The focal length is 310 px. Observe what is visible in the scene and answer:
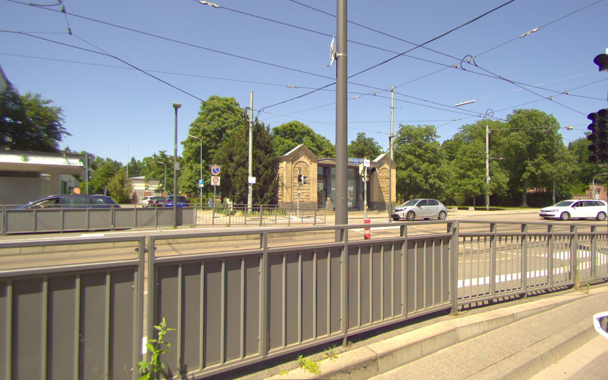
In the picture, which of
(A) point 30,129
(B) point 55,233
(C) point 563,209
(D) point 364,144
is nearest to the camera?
(B) point 55,233

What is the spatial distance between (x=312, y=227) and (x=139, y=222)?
6650mm

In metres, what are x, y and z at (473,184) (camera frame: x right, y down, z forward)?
(20.65, -0.97, 38.51)

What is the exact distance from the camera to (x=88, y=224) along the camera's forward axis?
10.8 metres

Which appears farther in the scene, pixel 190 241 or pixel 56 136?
pixel 56 136

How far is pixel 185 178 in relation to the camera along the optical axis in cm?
3654

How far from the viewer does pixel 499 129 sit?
52983 millimetres

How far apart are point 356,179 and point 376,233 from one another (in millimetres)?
16306

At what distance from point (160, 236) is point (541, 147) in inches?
2142

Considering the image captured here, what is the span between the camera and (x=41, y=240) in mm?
8038

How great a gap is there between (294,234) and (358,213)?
48.1ft

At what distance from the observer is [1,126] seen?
76.7ft

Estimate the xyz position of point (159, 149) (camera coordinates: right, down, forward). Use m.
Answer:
(-26.98, -7.53, 57.42)

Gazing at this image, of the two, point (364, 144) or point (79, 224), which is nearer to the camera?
point (79, 224)

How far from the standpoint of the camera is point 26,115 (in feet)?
88.1

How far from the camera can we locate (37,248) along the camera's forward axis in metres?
7.97

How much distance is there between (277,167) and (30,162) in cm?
1542

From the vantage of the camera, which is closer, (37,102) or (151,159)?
(37,102)

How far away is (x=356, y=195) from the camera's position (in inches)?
1118

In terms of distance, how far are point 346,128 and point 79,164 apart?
22.9 meters

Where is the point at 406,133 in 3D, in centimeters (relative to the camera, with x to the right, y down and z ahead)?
(1095, -617, 3422)

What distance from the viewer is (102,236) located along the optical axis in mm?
8738

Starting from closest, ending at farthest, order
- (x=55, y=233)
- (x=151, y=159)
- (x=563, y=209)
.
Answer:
1. (x=55, y=233)
2. (x=563, y=209)
3. (x=151, y=159)
